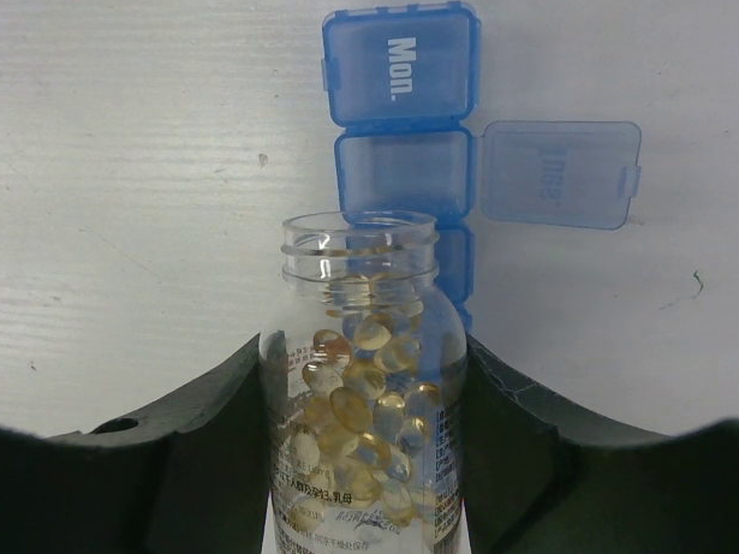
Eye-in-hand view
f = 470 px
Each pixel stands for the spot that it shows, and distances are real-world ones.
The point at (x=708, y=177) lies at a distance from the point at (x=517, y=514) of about 132 millimeters.
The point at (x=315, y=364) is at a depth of 98 millimeters.
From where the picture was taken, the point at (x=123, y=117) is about 151 millimeters away.
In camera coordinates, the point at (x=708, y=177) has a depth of 149 millimeters.
